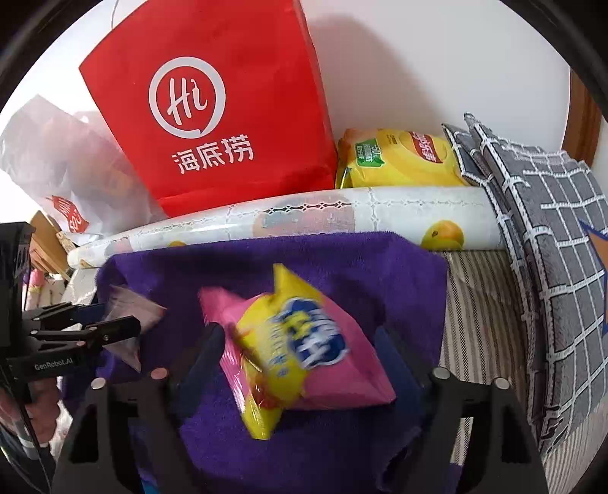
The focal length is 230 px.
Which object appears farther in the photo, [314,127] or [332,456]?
[314,127]

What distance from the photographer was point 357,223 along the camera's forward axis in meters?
0.17

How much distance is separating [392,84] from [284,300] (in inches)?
11.52

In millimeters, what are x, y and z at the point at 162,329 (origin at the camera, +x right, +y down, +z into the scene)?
(-132, 63, 190)

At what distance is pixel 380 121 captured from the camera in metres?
0.26

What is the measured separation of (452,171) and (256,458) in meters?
0.31

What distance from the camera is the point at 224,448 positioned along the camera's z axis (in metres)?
0.12

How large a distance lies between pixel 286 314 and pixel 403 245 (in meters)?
0.10

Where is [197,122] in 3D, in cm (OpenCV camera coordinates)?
(-9.2, -12.7, 16.7)

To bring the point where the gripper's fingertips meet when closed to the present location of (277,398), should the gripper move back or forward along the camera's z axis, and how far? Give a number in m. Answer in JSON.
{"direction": "back", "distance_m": 0.028}

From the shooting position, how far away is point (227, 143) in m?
0.18

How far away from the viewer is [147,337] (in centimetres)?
18.8

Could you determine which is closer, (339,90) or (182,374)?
(182,374)

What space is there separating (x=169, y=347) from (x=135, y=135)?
0.722 ft

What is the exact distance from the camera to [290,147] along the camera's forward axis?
0.18 meters

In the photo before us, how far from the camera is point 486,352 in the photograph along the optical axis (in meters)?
0.13

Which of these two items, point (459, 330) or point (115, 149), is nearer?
point (459, 330)

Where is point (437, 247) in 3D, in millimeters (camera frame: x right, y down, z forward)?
(114, -14, 170)

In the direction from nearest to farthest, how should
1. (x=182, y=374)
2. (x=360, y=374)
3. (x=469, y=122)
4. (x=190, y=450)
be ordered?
1. (x=182, y=374)
2. (x=360, y=374)
3. (x=190, y=450)
4. (x=469, y=122)

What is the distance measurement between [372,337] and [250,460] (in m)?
0.12

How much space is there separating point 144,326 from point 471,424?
0.29m

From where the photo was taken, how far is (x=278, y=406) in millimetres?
106

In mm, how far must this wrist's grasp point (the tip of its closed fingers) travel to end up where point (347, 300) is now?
55

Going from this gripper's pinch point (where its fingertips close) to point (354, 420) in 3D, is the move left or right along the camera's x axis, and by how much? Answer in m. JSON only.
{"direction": "right", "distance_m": 0.033}

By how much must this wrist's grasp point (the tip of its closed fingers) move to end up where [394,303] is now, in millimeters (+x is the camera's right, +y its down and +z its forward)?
(62, -10, 18)

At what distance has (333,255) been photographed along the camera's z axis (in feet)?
0.58

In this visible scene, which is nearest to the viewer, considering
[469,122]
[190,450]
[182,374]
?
[182,374]
